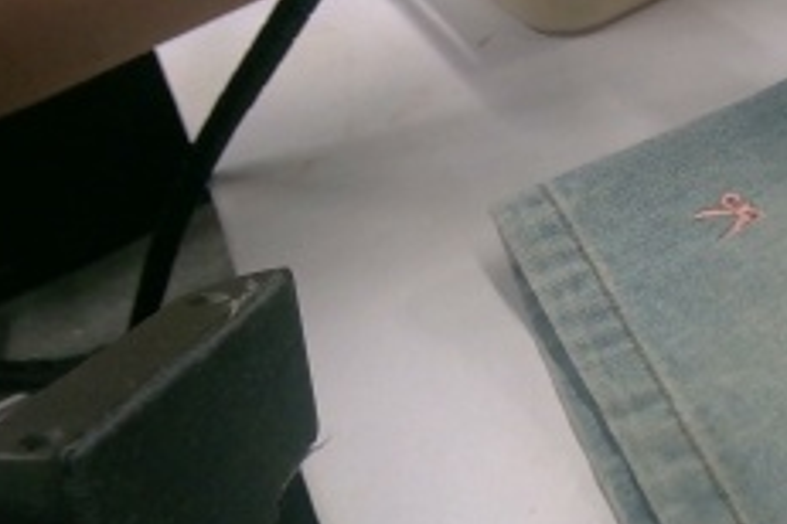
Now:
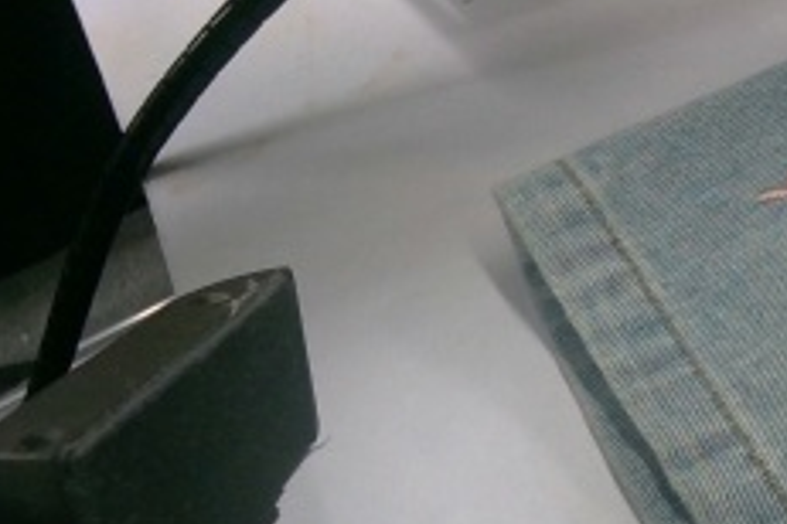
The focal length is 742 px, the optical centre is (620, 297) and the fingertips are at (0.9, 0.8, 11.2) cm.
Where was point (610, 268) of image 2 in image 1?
[575, 268]
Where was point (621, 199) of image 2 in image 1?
[587, 215]
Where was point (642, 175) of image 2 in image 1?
[605, 196]
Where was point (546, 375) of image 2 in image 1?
[526, 351]
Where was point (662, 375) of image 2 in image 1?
[610, 350]
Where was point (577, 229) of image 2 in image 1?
[551, 238]
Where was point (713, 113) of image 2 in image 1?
[663, 148]
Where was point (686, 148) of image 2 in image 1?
[640, 175]
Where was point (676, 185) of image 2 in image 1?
[631, 205]
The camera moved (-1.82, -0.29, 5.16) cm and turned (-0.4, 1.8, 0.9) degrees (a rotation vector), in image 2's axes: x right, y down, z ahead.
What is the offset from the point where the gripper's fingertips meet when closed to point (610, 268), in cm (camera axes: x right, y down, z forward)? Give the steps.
Match in image 1: (575, 268)
Lens distortion: small
Corrected for the turn = (575, 268) rotated by (0.4, -1.8, -0.9) degrees = (551, 264)
Disparity in x = 551 - 610 = -59 px
Pixels from centre = 551 - 620 = -69 px
Depth = (focal length * move right - pixels from centre * move ahead) / disparity = (742 * (-1.82) - (-69) * 5.16) / (-59) = (-1350.44 - (-356.04)) / (-59) = -994.4 / (-59) = 16.9 cm
Right of the camera = (x - centre x) * depth / focal length = (610 - 620) * 16.9 / 742 = -0.2 cm
Down from the camera = (y - centre y) * depth / focal length = (268 - 297) * 16.9 / 742 = -0.7 cm
From the fingertips = (right, down, depth) - fingertips = (-0.2, -0.7, 16.9) - (0.9, 0.8, 11.2) = (-1.1, -1.5, 5.7) cm
Is that point where the fingertips would close? no
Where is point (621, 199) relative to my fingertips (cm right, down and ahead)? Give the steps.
Match in image 1: (587, 215)
Lens distortion: small
Corrected for the turn = (587, 215) rotated by (0.4, -1.8, -0.9) degrees = (562, 210)
Disparity in x = 562 - 621 = -59 px
Pixels from centre = 562 - 620 = -58 px
Depth = (focal length * move right - pixels from centre * move ahead) / disparity = (742 * (-1.82) - (-58) * 5.16) / (-59) = (-1350.44 - (-299.28)) / (-59) = -1051.16 / (-59) = 17.8 cm
Right of the camera = (x - centre x) * depth / focal length = (621 - 620) * 17.8 / 742 = 0.0 cm
Down from the camera = (y - centre y) * depth / focal length = (199 - 297) * 17.8 / 742 = -2.4 cm
From the fingertips = (right, down, depth) - fingertips = (0.0, -2.4, 17.8) - (0.9, 0.8, 11.2) = (-0.9, -3.2, 6.6) cm
Is that point where the fingertips would close? no
